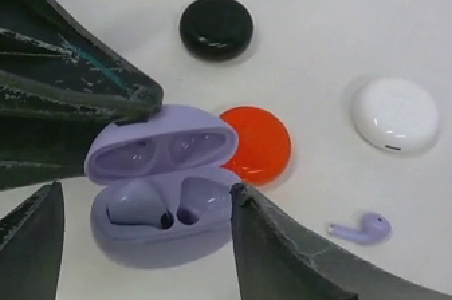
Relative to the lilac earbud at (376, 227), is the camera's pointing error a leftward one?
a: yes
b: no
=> a: yes
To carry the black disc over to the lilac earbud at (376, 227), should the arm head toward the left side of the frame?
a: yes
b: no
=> b: no
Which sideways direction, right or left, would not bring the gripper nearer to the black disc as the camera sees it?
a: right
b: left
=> b: left
